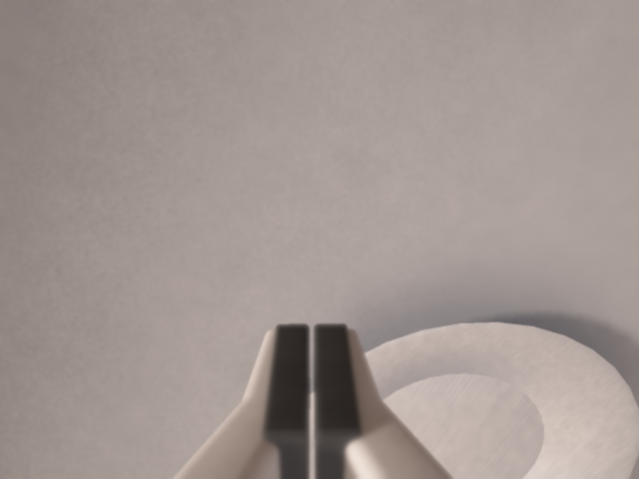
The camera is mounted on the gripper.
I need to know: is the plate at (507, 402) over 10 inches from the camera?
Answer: No.
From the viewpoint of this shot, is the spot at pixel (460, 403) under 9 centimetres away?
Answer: No.
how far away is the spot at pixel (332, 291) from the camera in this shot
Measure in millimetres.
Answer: 172 millimetres.
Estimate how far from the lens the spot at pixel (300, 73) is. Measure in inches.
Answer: 5.4 inches.
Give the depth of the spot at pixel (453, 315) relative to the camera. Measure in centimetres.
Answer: 17.7 centimetres.
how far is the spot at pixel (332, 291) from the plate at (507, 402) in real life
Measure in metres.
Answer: 0.104 metres.
